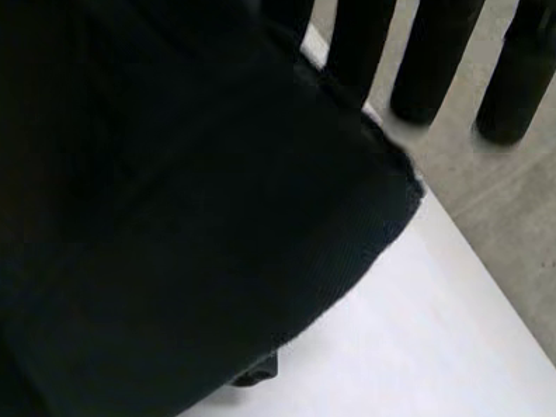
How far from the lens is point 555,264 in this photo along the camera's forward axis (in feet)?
2.046

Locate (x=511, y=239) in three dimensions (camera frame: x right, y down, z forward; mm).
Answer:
(279, 37, 654)

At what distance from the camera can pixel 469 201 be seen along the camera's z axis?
68.7 centimetres

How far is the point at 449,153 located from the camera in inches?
27.76

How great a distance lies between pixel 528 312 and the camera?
63.8 cm

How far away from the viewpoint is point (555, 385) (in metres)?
0.561

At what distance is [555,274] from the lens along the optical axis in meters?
0.623

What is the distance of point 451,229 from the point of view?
0.644 metres

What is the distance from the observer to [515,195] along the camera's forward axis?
2.144ft

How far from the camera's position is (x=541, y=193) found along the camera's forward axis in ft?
2.090
